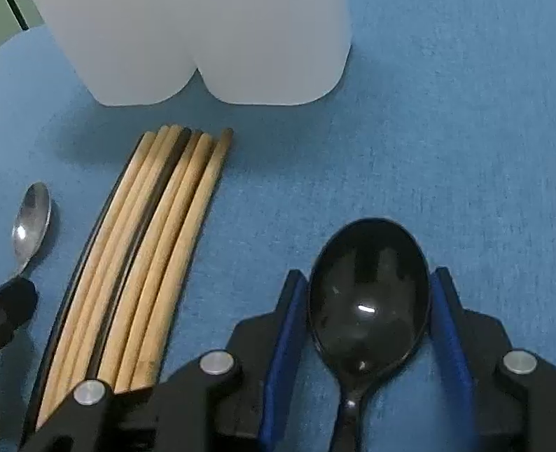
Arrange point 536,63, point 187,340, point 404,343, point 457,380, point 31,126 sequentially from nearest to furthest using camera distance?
point 457,380 < point 404,343 < point 187,340 < point 536,63 < point 31,126

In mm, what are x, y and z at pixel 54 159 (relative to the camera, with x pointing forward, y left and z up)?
(220, 129, 33)

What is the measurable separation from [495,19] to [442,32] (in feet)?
0.117

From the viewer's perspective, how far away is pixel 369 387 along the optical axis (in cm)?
10.6

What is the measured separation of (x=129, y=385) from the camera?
0.450ft

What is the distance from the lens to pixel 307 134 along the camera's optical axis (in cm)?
18.1

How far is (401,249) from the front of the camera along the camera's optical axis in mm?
115

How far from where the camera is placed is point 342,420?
10.6 centimetres

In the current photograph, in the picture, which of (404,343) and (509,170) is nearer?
(404,343)

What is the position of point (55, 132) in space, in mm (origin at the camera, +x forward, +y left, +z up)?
(234, 139, 51)

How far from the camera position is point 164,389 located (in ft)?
0.249

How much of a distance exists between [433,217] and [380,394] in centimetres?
6.6

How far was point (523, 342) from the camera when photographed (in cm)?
11.5

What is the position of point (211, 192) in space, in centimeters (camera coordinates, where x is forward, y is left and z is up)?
(17.5, 2.8, 1.3)

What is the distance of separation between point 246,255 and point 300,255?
0.79 inches

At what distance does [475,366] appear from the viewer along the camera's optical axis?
0.076m

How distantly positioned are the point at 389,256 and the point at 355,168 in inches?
2.38

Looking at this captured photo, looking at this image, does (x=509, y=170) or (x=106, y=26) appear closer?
(x=509, y=170)

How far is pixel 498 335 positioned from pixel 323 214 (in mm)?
86

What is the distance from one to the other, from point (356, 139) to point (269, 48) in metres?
0.053

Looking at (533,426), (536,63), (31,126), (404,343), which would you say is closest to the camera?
(533,426)

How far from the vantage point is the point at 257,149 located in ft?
0.603
